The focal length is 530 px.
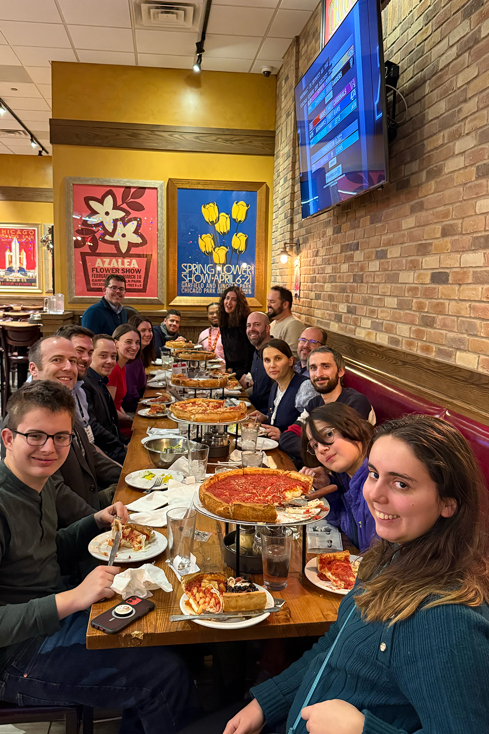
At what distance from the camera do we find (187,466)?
212cm

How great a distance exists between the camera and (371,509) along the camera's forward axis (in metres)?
1.13

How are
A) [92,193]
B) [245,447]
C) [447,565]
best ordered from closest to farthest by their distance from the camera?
[447,565] < [245,447] < [92,193]

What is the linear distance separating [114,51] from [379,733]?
6.53 metres

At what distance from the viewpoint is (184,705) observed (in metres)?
1.51

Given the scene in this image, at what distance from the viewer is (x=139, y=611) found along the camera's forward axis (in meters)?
1.32

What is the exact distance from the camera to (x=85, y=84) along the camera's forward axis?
6.10 meters

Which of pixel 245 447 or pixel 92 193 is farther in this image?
pixel 92 193

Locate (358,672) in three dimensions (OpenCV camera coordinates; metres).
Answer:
(0.22, 0.58, 1.05)

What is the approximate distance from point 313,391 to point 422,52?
6.42 feet

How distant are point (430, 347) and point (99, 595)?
189 cm

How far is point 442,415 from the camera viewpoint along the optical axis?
7.56 feet

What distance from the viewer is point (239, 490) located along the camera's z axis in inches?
67.0

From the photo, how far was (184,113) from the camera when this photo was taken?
6.30m

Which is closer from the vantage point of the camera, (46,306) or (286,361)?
(286,361)

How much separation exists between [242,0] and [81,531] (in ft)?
15.5

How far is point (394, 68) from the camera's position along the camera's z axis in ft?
9.73

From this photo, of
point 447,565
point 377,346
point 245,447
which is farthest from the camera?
point 377,346

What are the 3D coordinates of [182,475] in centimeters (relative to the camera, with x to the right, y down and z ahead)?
(-25, 43, 212)

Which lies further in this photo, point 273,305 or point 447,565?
point 273,305

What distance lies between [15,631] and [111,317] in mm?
4217

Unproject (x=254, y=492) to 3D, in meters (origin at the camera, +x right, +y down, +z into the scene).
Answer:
(0.03, 0.39, 1.70)

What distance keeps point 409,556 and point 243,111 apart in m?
6.40
